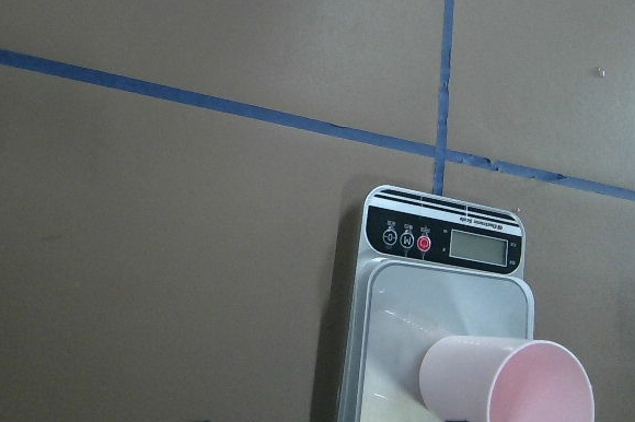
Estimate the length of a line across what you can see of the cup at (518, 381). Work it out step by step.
True size ~ 10.0 cm
Opposite edges: (419, 381), (588, 381)
Apparent size = 588 - 419 = 169 px
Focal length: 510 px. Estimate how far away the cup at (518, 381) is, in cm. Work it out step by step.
Distance from the camera = focal length * true size / apparent size = 510 * 10.0 / 169 = 30.2 cm
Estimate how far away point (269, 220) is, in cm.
36.7
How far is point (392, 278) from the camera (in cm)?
36.1
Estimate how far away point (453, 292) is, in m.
0.375
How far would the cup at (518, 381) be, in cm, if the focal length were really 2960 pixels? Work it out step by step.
Distance from the camera = focal length * true size / apparent size = 2960 * 10.0 / 169 = 175.1 cm
